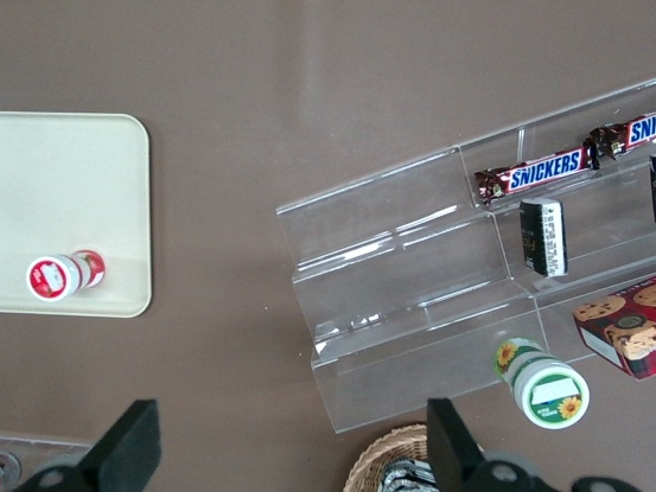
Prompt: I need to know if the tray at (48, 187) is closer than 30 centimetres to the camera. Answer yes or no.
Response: no

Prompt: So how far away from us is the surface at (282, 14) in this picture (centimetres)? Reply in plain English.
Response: Along the camera's viewing axis, the surface at (282, 14) is 55.1 centimetres out.

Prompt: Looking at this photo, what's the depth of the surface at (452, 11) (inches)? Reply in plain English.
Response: In camera coordinates, the surface at (452, 11) has a depth of 21.3 inches.

